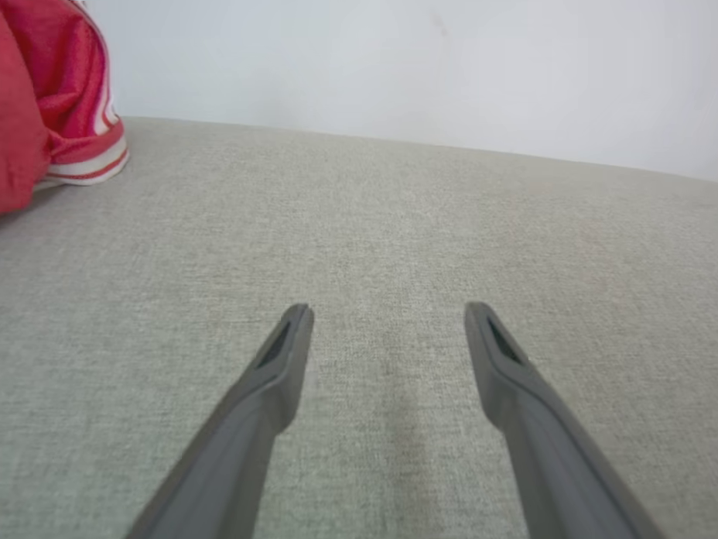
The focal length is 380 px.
Q1. Guess how far the spot at pixel <315, 160> is from the lens. [cm] No need to be exact.
A1. 28

Q2. How much distance separates the camera from the spot at pixel <330, 365>, in cm? No need to be exact.
A2. 15

Q3. Where along the depth axis is the spot at pixel <263, 410>, counting from the camera, in cm? No need to be exact.
A3. 7

